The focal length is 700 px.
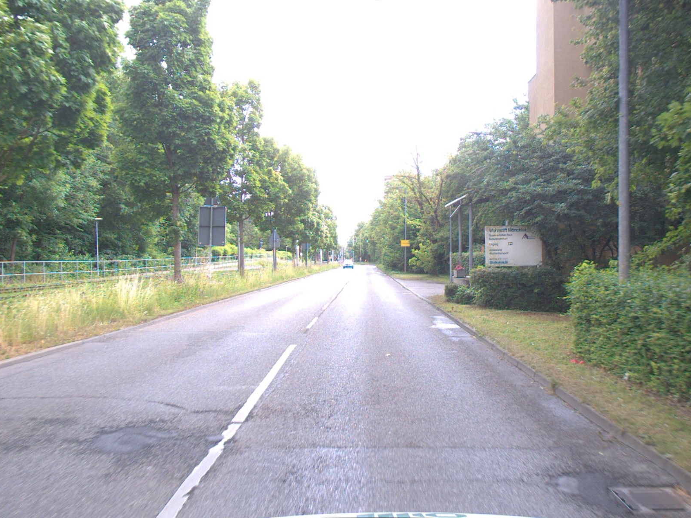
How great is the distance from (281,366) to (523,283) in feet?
43.8

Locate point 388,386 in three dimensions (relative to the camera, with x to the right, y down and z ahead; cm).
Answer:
(54, 150, 859)

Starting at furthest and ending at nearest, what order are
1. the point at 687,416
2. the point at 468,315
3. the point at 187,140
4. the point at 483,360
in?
the point at 187,140 → the point at 468,315 → the point at 483,360 → the point at 687,416

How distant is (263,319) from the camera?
1811 cm

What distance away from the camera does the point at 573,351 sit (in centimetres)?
1079

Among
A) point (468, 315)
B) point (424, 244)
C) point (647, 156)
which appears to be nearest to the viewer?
point (647, 156)

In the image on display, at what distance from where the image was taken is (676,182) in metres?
7.10

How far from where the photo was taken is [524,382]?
8.94 m

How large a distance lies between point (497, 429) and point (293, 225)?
1765 inches

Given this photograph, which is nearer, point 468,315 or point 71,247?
point 468,315

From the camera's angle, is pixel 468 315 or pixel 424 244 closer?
pixel 468 315

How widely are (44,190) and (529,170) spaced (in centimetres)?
2974

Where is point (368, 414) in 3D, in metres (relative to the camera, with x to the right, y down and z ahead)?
(0.23, 1.52, 7.13)

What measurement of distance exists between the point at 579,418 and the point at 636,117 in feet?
14.3

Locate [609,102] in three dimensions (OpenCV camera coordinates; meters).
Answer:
(3.84, -2.16, 9.98)

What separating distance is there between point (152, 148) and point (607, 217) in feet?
49.6

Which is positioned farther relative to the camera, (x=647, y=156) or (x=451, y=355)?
(x=451, y=355)

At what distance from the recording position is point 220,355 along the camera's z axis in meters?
11.3

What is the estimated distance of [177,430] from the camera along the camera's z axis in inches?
255

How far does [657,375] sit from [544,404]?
1377 millimetres

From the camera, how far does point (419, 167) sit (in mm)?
54725

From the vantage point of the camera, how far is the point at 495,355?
37.4ft

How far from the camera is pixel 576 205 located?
18.7m
